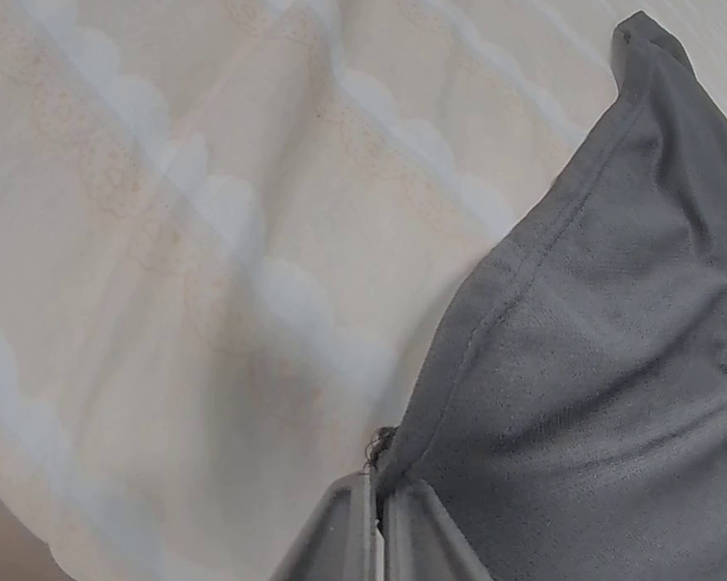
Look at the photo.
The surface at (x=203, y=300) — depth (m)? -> roughly 0.109 m
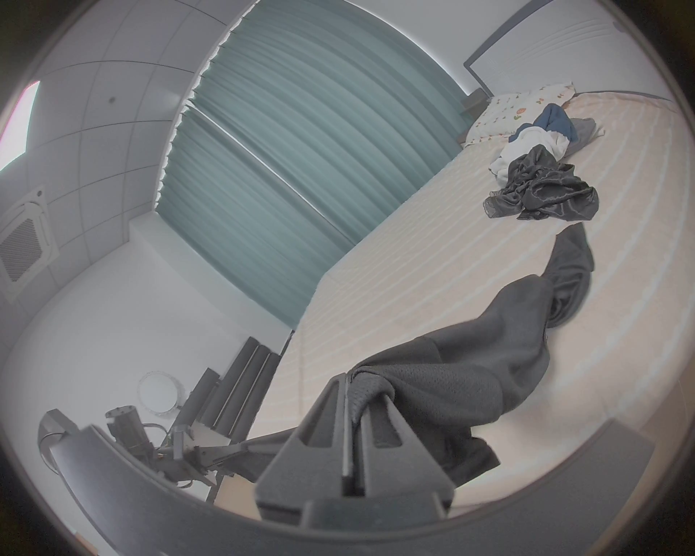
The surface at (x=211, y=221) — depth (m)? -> roughly 1.952 m
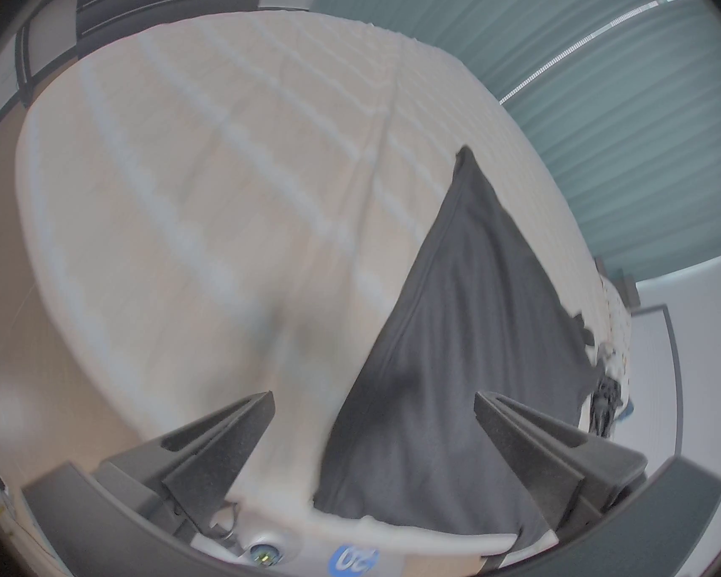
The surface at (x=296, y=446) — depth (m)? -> roughly 0.105 m
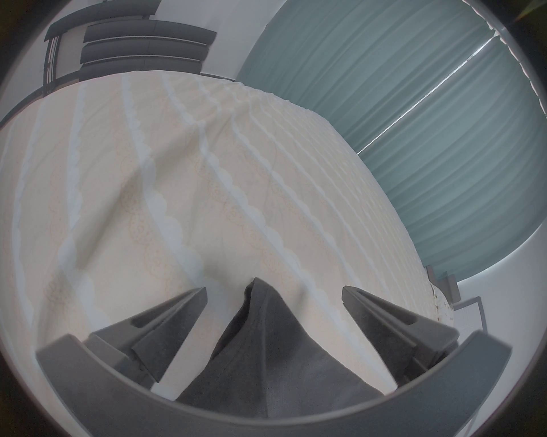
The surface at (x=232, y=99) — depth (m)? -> roughly 0.254 m
